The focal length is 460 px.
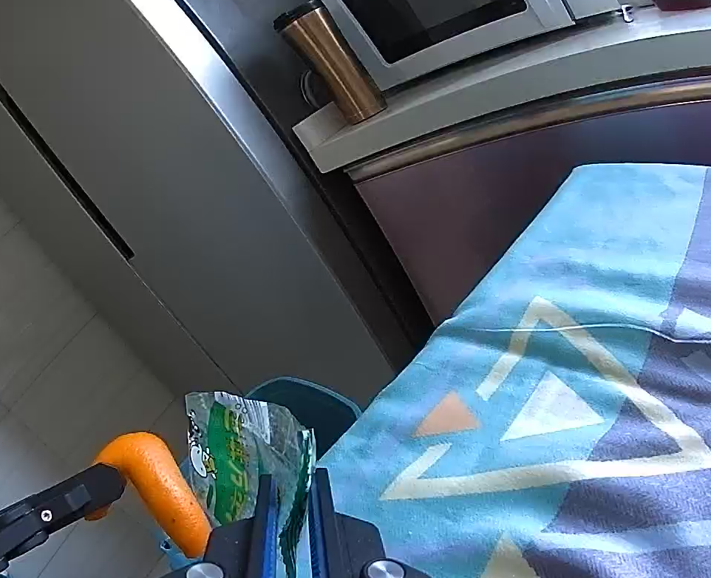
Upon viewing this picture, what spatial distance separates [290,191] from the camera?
639 mm

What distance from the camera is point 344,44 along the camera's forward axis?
0.60 m

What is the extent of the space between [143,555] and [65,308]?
0.81 metres

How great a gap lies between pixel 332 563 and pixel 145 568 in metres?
1.49

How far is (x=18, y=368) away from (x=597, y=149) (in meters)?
1.35

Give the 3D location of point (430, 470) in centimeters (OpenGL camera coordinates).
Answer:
(3.6, -8.1, -19.3)

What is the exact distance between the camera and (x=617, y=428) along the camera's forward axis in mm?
163

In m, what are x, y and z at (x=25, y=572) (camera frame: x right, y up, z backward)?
(-0.922, -0.766, -0.838)

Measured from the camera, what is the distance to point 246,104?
0.60m

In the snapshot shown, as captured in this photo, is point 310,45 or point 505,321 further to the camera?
point 310,45

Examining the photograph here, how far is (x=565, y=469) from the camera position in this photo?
0.523ft

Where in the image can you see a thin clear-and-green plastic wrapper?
(242,449)

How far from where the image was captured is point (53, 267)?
110.4 cm

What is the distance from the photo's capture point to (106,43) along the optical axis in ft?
1.76

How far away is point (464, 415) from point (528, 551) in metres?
0.08

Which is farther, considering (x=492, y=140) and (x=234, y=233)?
(x=234, y=233)

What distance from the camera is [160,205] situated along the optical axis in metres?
0.74

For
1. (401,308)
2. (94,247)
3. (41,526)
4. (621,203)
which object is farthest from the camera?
(94,247)
